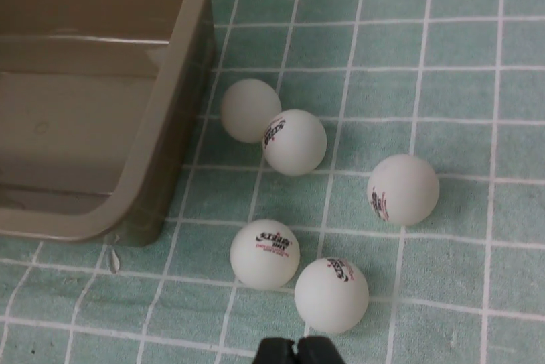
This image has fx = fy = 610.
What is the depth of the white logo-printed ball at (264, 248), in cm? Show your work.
True span ~ 3.9 cm
Edge pixels: (264, 219), (264, 289)
Span in pixels = 289 - 219 = 70 px
Distance = focal length * true span / span in pixels = 610 * 3.9 / 70 = 34.0 cm
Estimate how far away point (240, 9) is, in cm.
46.9
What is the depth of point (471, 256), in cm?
34.5
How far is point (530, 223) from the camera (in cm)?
34.6
